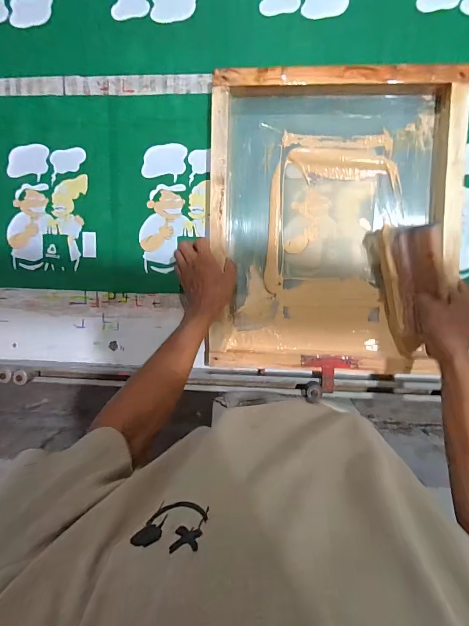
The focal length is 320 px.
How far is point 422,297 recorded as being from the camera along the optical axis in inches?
19.24

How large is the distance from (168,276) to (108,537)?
496mm

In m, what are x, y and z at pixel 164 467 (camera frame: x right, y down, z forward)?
(-0.062, 0.137, 0.313)

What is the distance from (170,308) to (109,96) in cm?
43.4

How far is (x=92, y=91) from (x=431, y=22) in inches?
26.06

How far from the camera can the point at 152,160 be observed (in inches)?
24.59

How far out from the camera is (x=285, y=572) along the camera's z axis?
0.202 meters

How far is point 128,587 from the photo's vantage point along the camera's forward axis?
19.0 centimetres

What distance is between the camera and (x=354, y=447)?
368 mm

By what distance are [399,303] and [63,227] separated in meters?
0.682

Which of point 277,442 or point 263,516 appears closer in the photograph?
point 263,516

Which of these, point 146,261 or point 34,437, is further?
point 34,437

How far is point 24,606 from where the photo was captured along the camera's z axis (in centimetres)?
17.9

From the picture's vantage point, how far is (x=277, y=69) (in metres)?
0.528

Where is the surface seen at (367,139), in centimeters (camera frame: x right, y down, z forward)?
(25.5, -33.3, 55.9)

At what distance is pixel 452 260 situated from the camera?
1.749 ft

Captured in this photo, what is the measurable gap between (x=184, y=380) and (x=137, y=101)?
54.1cm

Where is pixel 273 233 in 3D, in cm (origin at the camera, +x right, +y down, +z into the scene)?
(8.2, -16.3, 61.4)

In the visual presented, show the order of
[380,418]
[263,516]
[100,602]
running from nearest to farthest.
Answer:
[100,602]
[263,516]
[380,418]

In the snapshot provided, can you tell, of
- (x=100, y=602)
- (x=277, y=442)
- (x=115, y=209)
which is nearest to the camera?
(x=100, y=602)

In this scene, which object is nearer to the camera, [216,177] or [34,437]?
[216,177]

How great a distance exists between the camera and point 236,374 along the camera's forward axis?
670 mm

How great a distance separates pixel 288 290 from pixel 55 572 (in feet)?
1.692
